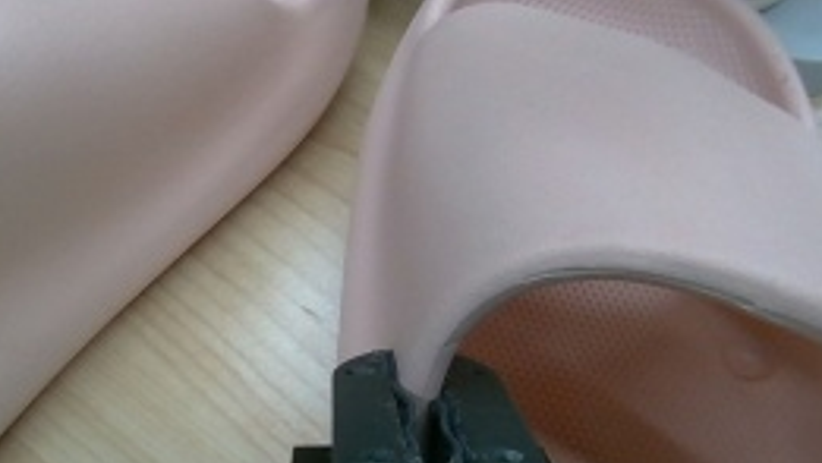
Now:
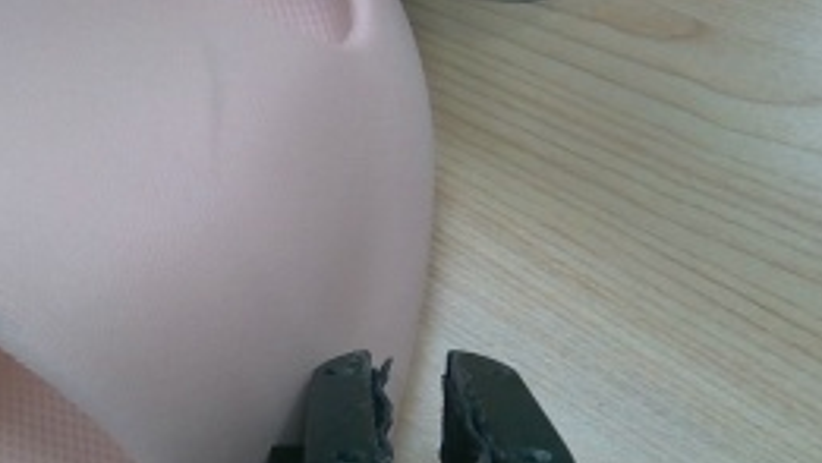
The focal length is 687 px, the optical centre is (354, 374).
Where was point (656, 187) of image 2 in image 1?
out of view
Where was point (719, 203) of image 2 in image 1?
out of view
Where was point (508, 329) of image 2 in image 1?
hidden
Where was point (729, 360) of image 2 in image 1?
out of view
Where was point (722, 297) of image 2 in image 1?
out of view
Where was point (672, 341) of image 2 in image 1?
out of view
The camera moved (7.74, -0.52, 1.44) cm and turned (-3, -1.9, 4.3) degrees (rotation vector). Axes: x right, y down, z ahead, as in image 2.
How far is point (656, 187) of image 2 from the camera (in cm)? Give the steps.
Match in image 1: out of view, so can't triangulate
Estimated depth ≈ 14.5 cm
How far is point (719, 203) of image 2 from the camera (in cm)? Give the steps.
Match in image 1: out of view, so can't triangulate
Estimated depth ≈ 14.2 cm
